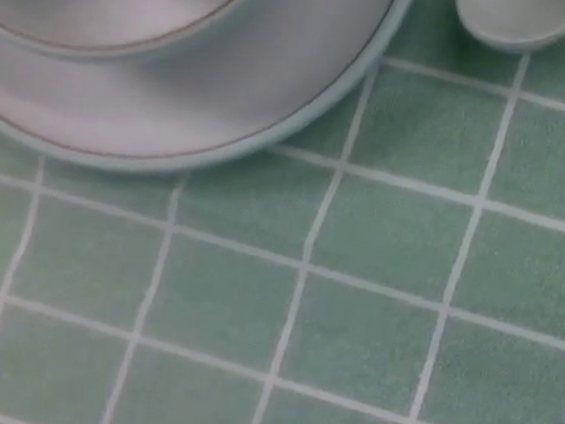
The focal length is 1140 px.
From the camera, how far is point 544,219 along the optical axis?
36.3cm

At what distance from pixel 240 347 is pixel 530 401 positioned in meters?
0.10

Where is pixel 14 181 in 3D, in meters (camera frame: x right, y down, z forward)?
(-0.090, -0.010, 0.407)

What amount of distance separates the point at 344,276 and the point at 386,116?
0.06 metres

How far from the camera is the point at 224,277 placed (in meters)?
0.38

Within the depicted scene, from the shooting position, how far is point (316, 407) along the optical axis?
0.37 metres

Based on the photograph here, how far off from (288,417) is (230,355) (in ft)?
0.09

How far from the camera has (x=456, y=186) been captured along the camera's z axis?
0.37 meters

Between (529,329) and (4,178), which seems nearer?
(529,329)

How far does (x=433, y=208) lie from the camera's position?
372 millimetres

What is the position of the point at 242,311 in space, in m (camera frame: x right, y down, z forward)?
(-0.013, 0.033, 0.379)

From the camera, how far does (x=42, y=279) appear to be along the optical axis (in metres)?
0.40

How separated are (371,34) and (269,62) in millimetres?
35

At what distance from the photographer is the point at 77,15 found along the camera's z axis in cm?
35.9

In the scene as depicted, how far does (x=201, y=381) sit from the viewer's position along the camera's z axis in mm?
377

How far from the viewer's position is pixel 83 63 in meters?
0.35

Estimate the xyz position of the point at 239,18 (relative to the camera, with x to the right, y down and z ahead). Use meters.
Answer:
(-0.012, -0.058, 0.349)

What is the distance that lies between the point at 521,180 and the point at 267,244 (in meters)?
0.09

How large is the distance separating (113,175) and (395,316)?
0.11 m

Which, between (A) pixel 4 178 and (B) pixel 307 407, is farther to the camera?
(A) pixel 4 178
